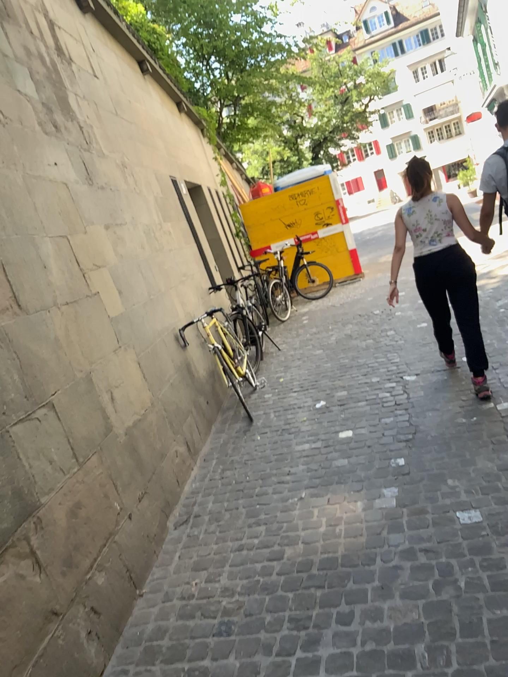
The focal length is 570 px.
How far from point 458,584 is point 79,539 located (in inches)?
58.2

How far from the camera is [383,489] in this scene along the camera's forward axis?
294 cm

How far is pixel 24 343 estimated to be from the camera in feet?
7.66

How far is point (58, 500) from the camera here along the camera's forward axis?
226 cm

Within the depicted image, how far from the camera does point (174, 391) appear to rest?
13.4 feet

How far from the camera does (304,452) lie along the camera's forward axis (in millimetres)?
3701

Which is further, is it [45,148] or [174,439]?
[174,439]

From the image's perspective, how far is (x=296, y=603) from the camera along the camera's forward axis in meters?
2.24

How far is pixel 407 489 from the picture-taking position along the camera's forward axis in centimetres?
287

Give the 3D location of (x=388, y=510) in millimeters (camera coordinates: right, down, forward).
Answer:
(644, 835, 2727)

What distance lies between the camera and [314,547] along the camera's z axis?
2.58 m

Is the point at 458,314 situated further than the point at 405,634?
Yes

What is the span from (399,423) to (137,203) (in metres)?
2.70

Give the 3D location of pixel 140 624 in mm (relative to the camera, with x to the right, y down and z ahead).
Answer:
(-478, 1200, 2369)

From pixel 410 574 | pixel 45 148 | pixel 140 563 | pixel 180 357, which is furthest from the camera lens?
pixel 180 357

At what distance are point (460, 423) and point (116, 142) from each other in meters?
3.54

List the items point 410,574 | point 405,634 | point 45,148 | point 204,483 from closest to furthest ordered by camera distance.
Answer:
1. point 405,634
2. point 410,574
3. point 45,148
4. point 204,483

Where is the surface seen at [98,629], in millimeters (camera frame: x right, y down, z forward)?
(-613, 1143, 2215)

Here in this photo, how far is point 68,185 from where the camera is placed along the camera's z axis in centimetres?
337

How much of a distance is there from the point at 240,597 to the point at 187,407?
203 cm

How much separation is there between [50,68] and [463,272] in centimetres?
309

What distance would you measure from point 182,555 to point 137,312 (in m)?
1.65

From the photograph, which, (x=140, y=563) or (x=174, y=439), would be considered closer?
(x=140, y=563)
